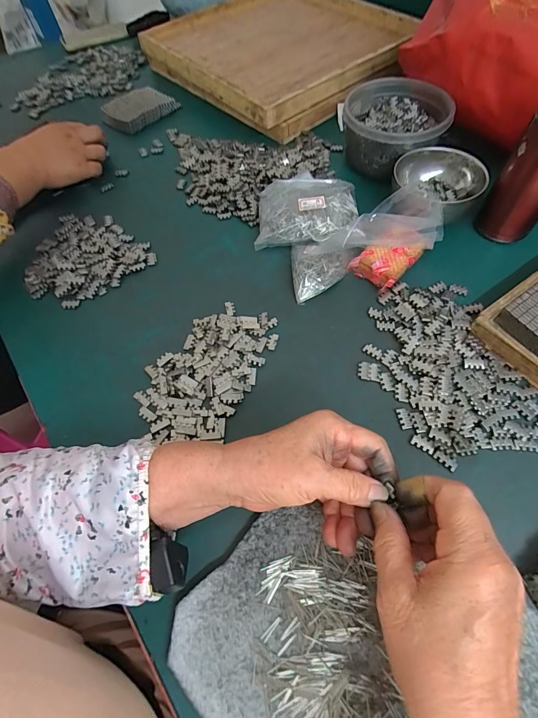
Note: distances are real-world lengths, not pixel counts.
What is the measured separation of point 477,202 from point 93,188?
0.555m

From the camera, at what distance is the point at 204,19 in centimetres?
72.8

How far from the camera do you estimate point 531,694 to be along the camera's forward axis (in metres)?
0.232

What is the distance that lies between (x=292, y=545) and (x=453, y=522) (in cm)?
13.4

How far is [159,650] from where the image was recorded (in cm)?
25.8

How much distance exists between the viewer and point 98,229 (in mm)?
501

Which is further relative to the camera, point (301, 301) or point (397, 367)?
point (301, 301)

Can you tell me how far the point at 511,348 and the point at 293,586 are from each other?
0.299 metres

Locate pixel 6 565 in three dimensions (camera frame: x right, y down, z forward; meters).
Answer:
(-0.184, 0.144, 0.245)

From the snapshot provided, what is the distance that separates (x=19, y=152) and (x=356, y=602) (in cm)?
64.4

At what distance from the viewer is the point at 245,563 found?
0.910 ft

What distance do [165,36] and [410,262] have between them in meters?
0.743

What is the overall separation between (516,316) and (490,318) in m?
0.026

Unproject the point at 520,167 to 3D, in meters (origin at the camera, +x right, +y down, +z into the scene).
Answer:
(0.276, -0.210, 0.386)

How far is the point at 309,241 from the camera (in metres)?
0.453

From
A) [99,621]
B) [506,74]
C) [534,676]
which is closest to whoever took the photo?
[534,676]

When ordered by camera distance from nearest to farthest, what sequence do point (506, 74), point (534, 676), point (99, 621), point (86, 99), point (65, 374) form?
point (534, 676) → point (99, 621) → point (65, 374) → point (506, 74) → point (86, 99)

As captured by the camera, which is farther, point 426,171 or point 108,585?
point 426,171

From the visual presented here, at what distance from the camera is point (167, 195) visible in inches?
21.69

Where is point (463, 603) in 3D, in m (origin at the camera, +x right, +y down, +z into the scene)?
(0.095, 0.119, 0.172)

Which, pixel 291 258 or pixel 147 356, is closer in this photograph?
pixel 147 356

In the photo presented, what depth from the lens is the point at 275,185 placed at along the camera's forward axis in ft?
1.606

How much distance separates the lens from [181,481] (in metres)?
0.247
